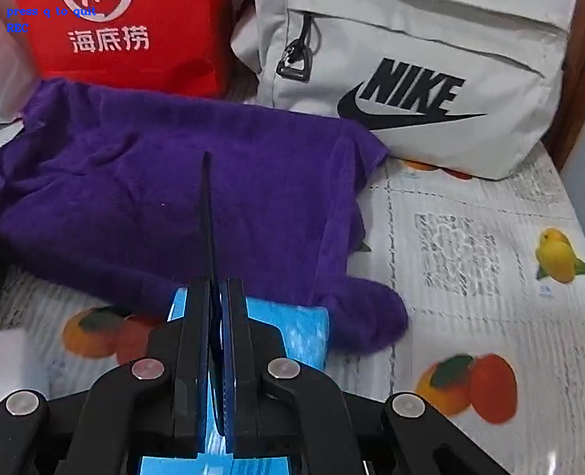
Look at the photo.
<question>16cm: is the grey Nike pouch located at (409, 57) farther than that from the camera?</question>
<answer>Yes</answer>
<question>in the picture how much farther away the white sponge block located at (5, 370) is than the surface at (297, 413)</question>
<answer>10cm</answer>
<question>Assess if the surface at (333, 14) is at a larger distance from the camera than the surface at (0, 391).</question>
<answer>Yes</answer>
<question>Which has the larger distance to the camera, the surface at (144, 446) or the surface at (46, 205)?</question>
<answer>The surface at (46, 205)</answer>
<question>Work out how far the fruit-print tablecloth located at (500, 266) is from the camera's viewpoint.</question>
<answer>32cm</answer>
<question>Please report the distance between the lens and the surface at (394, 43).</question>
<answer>32cm</answer>
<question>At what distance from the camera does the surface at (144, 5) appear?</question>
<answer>32cm</answer>
